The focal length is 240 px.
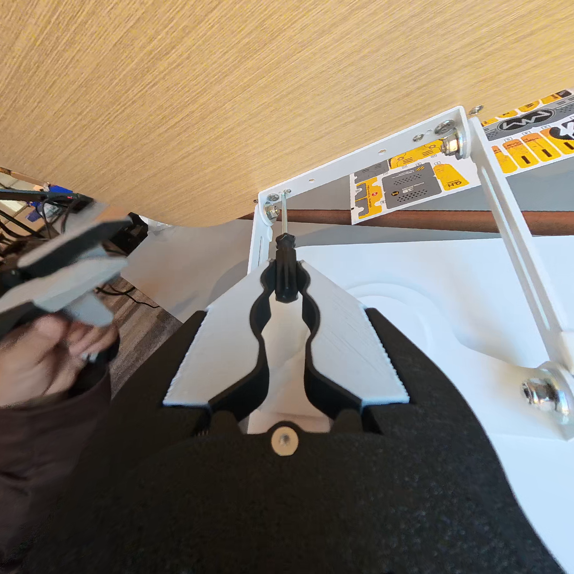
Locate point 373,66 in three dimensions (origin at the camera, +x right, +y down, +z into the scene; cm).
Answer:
(3.9, -10.0, 10.9)

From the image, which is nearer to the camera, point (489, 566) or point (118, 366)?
point (489, 566)

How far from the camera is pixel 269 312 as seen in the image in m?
0.108

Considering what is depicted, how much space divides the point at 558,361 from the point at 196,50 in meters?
0.183

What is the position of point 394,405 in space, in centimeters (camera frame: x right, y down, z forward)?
(2.8, 3.1, 6.3)

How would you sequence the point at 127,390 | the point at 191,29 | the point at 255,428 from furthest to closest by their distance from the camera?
the point at 255,428 → the point at 191,29 → the point at 127,390

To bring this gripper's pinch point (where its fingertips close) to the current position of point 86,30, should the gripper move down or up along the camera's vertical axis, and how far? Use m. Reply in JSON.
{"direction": "up", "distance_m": 0.079}

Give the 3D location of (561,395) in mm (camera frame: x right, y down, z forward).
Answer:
(92, 36, 80)

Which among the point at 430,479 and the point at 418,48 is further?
the point at 418,48

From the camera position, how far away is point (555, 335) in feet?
0.290

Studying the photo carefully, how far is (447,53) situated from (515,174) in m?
0.117

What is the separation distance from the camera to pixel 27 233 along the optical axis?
2845 millimetres

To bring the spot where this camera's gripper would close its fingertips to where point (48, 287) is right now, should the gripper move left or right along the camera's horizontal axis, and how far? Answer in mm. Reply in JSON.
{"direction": "left", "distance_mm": 173}

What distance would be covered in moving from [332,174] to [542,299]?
0.459 feet

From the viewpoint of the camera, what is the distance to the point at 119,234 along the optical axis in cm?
64.1

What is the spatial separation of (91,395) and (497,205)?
1.178 feet

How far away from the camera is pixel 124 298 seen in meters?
2.010

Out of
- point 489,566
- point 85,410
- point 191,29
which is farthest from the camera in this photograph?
point 85,410

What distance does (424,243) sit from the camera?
0.172 m

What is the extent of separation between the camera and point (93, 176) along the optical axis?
0.161 m

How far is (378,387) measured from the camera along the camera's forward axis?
0.220 feet

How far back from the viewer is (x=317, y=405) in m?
0.075

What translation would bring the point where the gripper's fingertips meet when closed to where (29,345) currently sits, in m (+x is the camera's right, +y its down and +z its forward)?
(-0.213, 0.063, 0.047)

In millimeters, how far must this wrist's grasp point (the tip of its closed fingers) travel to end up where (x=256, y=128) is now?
79

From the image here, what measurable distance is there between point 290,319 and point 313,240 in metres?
0.091

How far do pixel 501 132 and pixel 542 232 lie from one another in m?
0.117

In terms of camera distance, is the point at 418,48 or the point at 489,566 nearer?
the point at 489,566
